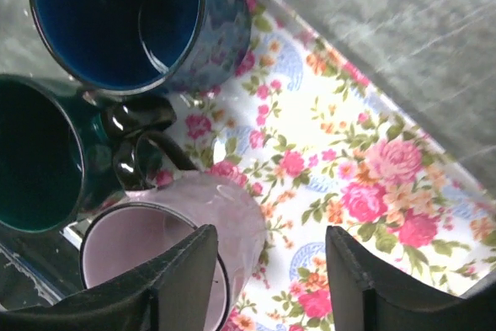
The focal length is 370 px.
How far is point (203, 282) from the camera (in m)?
0.13
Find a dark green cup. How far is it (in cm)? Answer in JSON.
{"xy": [36, 140], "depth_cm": 24.1}
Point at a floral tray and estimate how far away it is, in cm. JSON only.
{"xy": [297, 130], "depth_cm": 24.7}
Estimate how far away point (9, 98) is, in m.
0.21
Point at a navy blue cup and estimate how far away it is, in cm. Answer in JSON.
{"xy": [143, 39], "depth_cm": 24.3}
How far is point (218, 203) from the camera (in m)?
0.22
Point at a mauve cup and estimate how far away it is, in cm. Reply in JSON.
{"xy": [141, 226], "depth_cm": 23.9}
